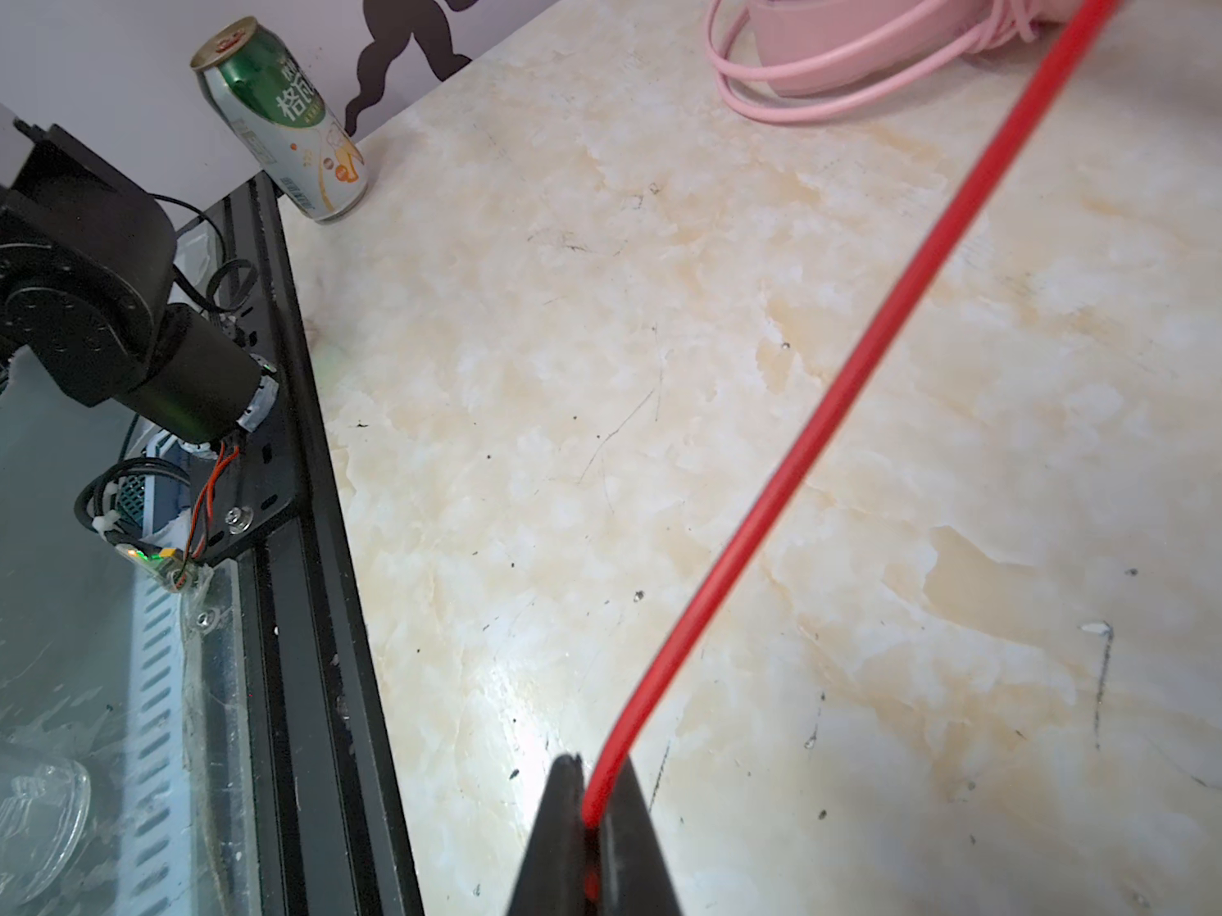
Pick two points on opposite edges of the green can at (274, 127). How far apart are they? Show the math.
True span ≈ 6.3 cm
Opposite edges: (247, 147), (321, 95)
Apparent span = √((321 − 247)² + (147 − 95)²) = 90 px
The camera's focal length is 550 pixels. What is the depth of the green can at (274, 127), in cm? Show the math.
Distance from the camera = focal length × true span / apparent span = 550 × 6.3 / 90 = 38.5 cm
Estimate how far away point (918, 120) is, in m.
0.287
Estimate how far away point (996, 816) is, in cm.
15.6
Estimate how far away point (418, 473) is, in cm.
29.1
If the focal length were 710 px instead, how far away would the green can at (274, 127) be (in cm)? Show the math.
Distance from the camera = focal length × true span / apparent span = 710 × 6.3 / 90 = 49.7 cm
